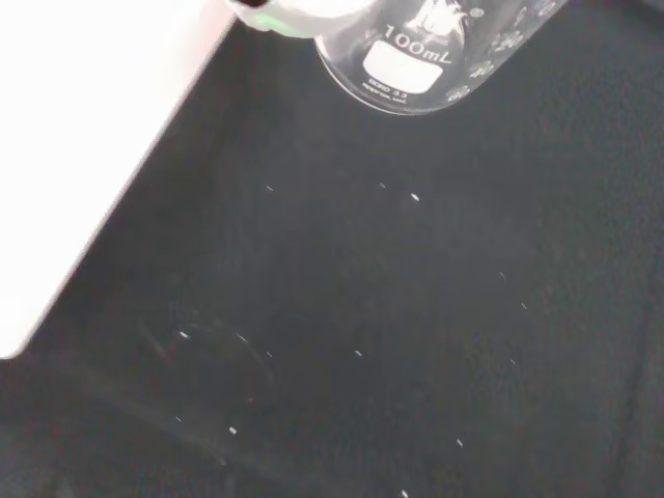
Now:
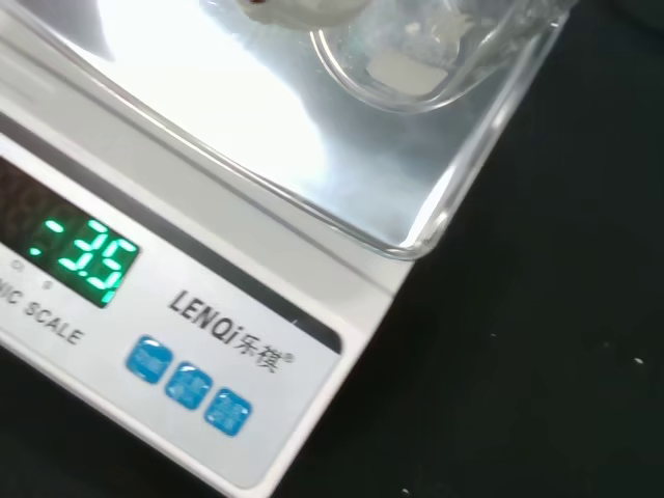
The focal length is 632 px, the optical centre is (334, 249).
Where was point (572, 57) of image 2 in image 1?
out of view
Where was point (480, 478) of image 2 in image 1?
[260, 314]
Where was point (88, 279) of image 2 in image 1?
out of view
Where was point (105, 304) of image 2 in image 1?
out of view
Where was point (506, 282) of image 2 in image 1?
[281, 140]
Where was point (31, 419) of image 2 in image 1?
out of view
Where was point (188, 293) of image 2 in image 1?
out of view
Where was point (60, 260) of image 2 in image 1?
out of view
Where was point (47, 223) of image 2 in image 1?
out of view
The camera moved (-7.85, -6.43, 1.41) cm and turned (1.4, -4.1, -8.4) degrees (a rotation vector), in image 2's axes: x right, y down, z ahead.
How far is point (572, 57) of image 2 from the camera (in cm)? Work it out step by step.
Match in image 1: out of view, so can't triangulate
Depth by eye: about 36.4 cm
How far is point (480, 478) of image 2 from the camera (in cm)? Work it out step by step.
Match in image 1: (260, 314)
Lens distortion: small
With the camera's turn undone = (260, 314) rotated by (-1.4, 4.1, 8.4) degrees = (295, 321)
Disparity in x = 295 - 480 = -185 px
Pixels from centre = 295 - 334 = -39 px
Depth = (focal length * move right - pixels from centre * move ahead) / disparity = (632 * (-7.85) - (-39) * 1.41) / (-185) = (-4961.2 - (-54.99)) / (-185) = -4906.21 / (-185) = 26.5 cm
